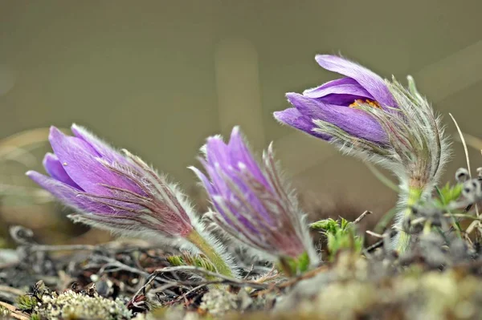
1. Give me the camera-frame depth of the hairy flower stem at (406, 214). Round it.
0.30 meters
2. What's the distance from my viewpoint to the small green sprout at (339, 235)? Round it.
0.28 meters
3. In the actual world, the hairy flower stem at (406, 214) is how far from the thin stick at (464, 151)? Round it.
0.07 meters
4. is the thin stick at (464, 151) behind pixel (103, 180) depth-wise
yes
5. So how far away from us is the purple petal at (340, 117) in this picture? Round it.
0.31 meters
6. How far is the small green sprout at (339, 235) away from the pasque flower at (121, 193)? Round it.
0.08 meters
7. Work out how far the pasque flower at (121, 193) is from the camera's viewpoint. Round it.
0.31 meters
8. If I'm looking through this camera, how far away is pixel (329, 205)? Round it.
0.41 meters
